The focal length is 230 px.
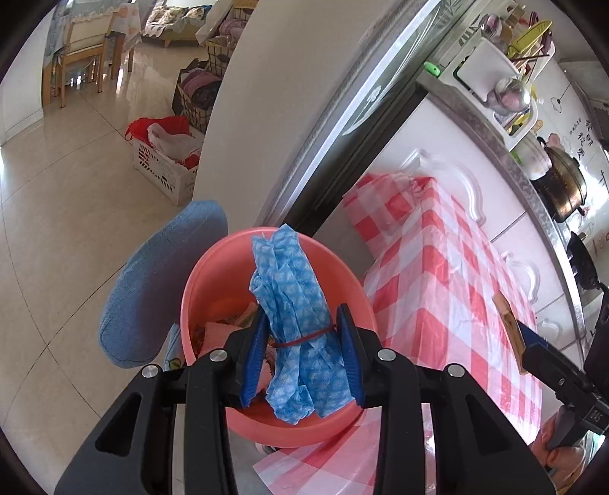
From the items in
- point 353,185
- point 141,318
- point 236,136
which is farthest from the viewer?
point 353,185

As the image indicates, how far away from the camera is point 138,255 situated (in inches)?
7.57

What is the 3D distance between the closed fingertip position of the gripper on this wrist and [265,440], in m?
0.113

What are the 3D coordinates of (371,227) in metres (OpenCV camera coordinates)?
(0.171, -0.063, 0.596)

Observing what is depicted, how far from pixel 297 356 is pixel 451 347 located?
0.194 m

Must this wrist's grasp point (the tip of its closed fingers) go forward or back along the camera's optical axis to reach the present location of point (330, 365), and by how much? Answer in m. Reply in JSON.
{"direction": "back", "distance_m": 0.034}

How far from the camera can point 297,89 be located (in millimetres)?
254

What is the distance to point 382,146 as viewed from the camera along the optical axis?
0.531 m

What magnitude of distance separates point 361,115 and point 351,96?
0.901 ft

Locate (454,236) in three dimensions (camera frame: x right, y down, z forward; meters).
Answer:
(0.260, -0.027, 0.352)

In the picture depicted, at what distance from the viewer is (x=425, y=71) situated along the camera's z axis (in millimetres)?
344

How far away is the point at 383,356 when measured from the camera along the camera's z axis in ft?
0.245

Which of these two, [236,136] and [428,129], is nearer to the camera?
[236,136]

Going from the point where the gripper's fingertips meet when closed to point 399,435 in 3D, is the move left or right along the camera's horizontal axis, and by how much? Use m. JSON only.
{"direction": "right", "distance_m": 0.024}

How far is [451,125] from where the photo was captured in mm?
408

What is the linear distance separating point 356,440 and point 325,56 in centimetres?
39.4

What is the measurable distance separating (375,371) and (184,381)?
2.63 inches

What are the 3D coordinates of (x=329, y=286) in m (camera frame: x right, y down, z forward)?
(0.031, 0.045, 0.298)

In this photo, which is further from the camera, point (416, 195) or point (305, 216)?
point (305, 216)

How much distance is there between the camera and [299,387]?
0.301ft

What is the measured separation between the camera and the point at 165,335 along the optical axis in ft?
0.784

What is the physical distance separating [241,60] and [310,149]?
0.715 feet

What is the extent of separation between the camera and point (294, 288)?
0.098 m

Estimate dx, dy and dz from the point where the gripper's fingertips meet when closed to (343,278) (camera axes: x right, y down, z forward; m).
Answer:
(0.046, -0.002, 0.155)

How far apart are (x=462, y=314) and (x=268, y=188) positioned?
33.1cm

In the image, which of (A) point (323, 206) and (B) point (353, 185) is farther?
(A) point (323, 206)

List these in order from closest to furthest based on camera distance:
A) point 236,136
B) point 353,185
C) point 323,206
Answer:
point 236,136, point 353,185, point 323,206
